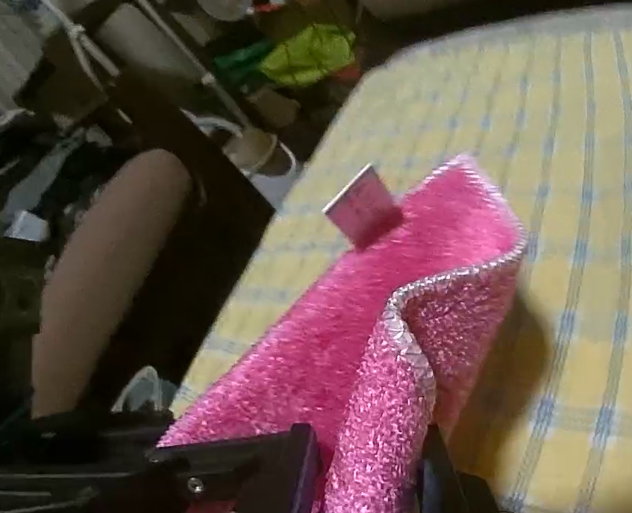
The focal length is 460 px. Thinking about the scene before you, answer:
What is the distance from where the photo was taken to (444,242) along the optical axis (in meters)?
0.138

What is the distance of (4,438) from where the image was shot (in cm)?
13.9

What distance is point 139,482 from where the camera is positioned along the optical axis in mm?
105

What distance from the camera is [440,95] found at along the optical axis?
0.400 meters

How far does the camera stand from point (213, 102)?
1.239 metres

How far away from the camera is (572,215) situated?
235 mm

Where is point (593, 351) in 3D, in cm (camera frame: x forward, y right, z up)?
(18.0, 12.7, -4.1)

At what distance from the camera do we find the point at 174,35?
42.19 inches

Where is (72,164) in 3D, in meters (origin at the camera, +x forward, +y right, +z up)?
(0.805, -0.479, 0.193)

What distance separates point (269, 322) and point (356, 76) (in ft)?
3.470

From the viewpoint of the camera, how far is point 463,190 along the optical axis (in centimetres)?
14.8

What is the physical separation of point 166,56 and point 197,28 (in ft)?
0.960

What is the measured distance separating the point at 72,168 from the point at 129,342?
1.204 feet

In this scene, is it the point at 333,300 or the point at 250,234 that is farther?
the point at 250,234

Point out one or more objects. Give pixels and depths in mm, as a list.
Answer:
- cloth (372, 284): 136 mm

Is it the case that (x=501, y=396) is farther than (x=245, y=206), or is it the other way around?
(x=245, y=206)

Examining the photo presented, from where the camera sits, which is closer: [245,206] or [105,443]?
[105,443]

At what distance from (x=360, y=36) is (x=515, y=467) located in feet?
3.841
